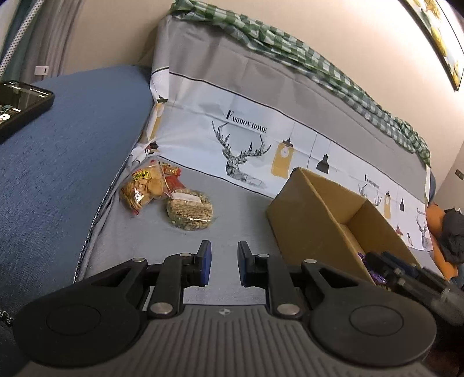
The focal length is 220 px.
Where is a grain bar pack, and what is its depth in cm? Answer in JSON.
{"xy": [190, 209], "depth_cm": 34.8}
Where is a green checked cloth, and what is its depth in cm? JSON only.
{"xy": [319, 64], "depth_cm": 61.2}
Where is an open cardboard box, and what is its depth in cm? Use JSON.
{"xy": [325, 209], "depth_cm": 32.0}
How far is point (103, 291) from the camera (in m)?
0.063
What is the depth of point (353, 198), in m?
0.505
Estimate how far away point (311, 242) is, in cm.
32.6
